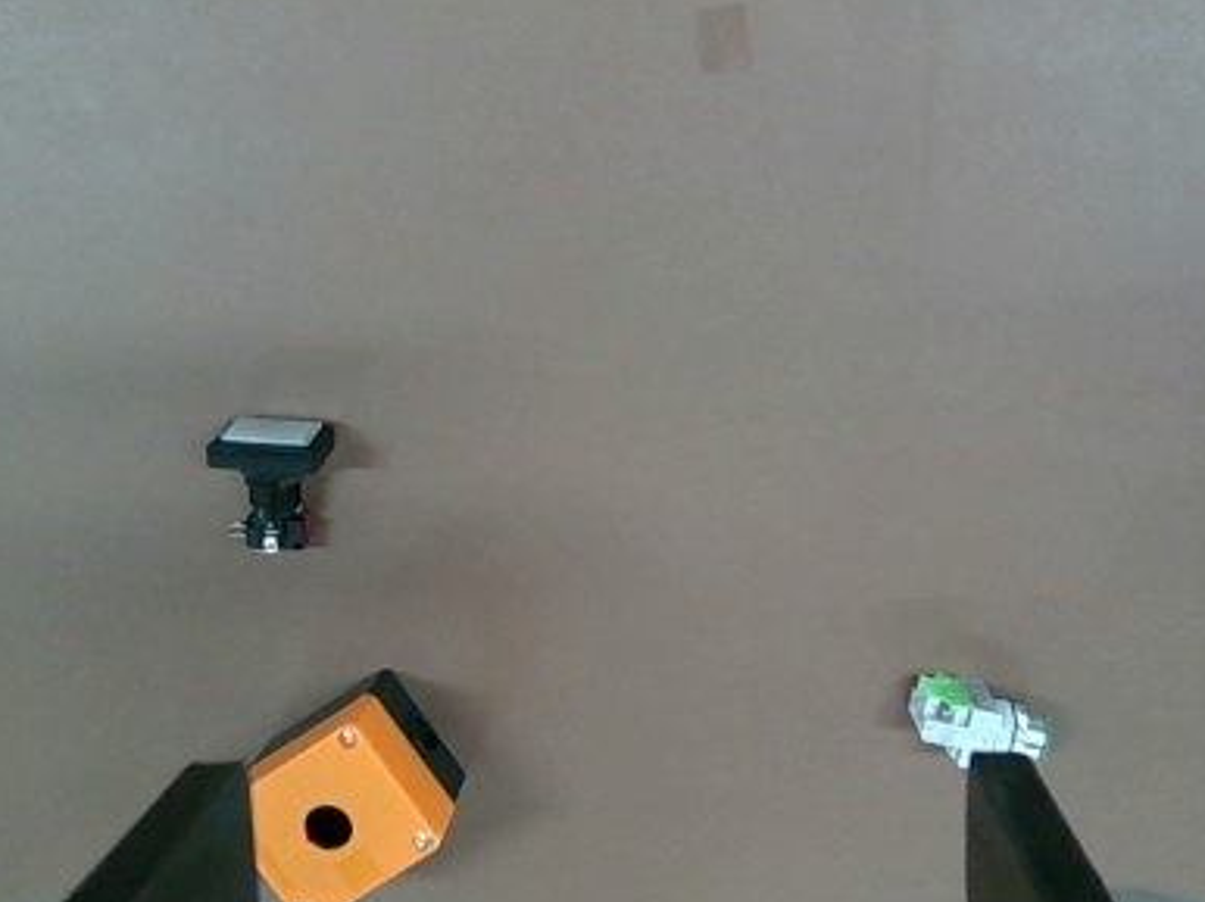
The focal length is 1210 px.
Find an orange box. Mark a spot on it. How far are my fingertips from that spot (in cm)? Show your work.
Where the fingertips would meet: pixel (617, 786), depth ~ 16.4 cm
Orange box: pixel (354, 784), depth ~ 53.6 cm
Forward = object depth - fingertip depth = 53.6 - 16.4 = 37.2 cm
Right of the fingertips ~ -14.0 cm
Down from the fingertips ~ 14.1 cm
Straight-line distance = sqrt(forward**2 + right**2 + down**2) = sqrt(37.2**2 + (-14.0)**2 + 14.1**2) = 42.2 cm
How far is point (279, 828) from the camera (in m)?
0.542
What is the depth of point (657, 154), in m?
0.563
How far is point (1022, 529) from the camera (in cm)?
58.4
